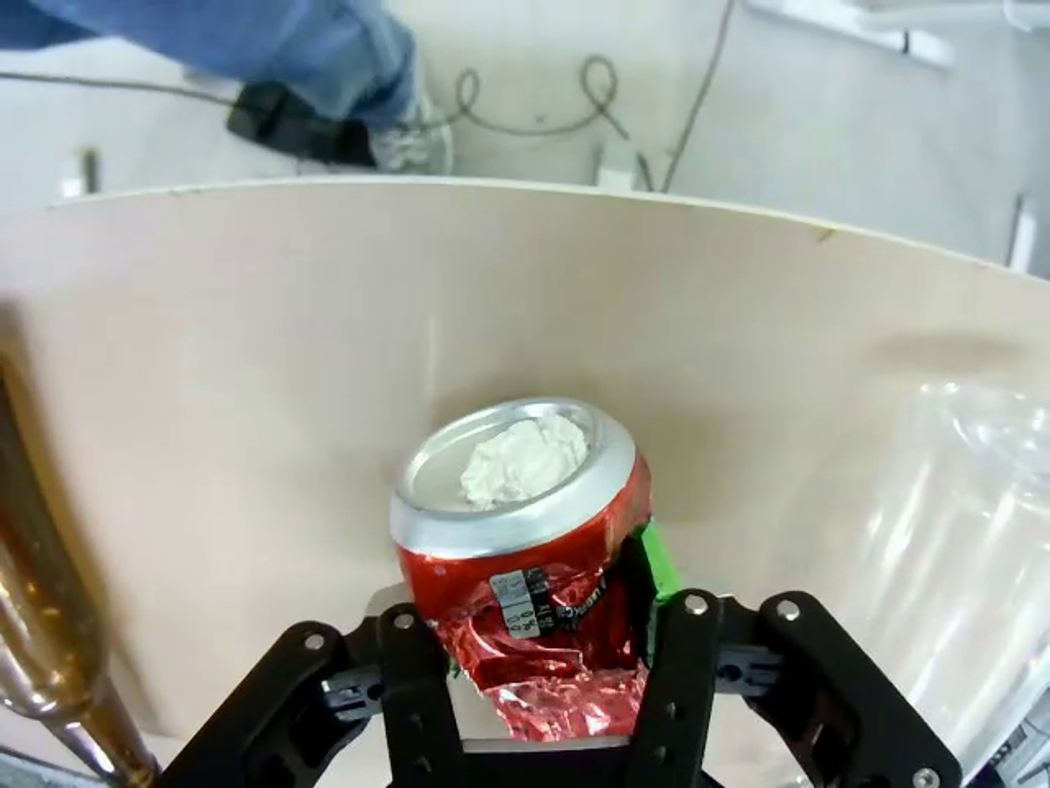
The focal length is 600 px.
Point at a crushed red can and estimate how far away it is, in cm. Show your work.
Location: (512, 581)
Edge pixels: (402, 569), (609, 569)
Apparent size = 609 − 402 = 207 px
Real size ≈ 4.3 cm
Depth = focal length × real size ÷ apparent size = 600 × 4.3 ÷ 207 = 12.5 cm
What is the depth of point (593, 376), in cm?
13.9
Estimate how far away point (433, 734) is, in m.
0.082
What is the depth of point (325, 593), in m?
0.162
